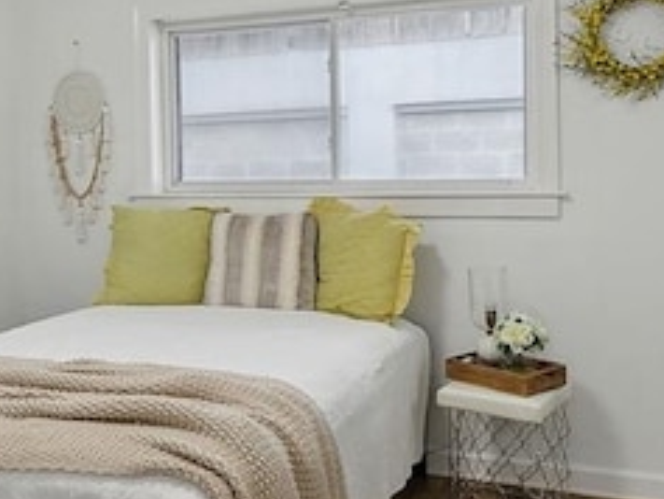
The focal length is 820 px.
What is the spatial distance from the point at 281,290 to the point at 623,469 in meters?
1.47

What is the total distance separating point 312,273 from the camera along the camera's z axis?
3.34 metres

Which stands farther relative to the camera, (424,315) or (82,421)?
(424,315)

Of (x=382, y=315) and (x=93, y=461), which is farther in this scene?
(x=382, y=315)

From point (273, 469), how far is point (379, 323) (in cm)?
131

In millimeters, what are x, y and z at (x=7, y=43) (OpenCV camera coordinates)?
(-1649, -1041, 3950)

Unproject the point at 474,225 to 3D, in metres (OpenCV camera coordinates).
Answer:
(0.57, -0.11, 3.43)

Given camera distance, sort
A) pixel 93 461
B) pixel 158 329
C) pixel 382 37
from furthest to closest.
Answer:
pixel 382 37 > pixel 158 329 > pixel 93 461

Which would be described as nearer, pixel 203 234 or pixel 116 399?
pixel 116 399

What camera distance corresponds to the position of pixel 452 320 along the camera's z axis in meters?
3.48

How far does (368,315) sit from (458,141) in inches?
34.4

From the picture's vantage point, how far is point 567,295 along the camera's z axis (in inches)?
132

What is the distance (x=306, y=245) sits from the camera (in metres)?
3.35

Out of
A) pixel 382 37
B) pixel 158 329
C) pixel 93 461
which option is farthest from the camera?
pixel 382 37

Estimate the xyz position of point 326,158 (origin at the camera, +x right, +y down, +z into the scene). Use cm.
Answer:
(-3, -42, 373)

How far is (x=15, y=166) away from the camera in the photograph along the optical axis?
4.10 meters

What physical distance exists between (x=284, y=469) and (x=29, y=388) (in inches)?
29.4

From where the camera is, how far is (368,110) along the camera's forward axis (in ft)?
11.9

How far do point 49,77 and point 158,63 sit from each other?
62 cm

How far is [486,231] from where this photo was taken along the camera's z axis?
11.2ft

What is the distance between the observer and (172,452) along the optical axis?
1789 mm

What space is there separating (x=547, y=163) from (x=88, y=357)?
189 cm

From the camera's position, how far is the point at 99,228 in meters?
4.02
